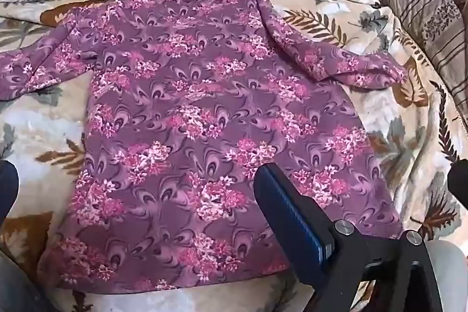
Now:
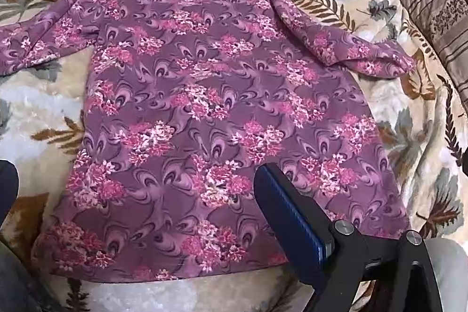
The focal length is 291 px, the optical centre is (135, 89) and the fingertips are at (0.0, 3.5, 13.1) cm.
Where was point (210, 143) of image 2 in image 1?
[205, 161]
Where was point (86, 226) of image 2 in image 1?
[89, 241]
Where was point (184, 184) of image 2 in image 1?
[181, 200]
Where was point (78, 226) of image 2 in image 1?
[82, 242]
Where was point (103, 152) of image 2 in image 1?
[104, 172]
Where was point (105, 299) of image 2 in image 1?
[109, 310]
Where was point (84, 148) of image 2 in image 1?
[86, 169]
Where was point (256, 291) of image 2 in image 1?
[252, 298]
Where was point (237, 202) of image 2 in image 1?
[231, 216]
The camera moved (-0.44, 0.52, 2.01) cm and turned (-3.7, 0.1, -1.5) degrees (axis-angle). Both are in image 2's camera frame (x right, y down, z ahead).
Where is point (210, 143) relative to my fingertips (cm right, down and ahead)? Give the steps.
Same point in image 1: (205, 161)
Lens distortion: small
With the camera's turn undone = (205, 161) rotated by (3.7, -0.1, 1.5) degrees = (202, 143)
Shift in x = 202 - 210 = -8 px, too small to triangulate
Estimated depth ≈ 32.2 cm
Right of the camera ≈ 8.6 cm
Down from the camera ≈ 6.2 cm
From the fingertips = (right, down, depth) - fingertips = (8.6, 6.2, 32.2) - (0.0, 3.5, 13.1) = (8.6, 2.7, 19.1) cm
If I closed now, would that point be between the fingertips? no
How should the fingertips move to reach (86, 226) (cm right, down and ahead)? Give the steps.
Same point in image 1: (89, 241)
Lens distortion: too large to triangulate
Estimated depth ≈ 25.8 cm
Right of the camera ≈ -4.8 cm
Down from the camera ≈ 13.4 cm
From the fingertips = (right, down, depth) - fingertips = (-4.8, 13.4, 25.8) - (0.0, 3.5, 13.1) = (-4.8, 9.9, 12.7) cm
If I closed now, would that point be between the fingertips? no
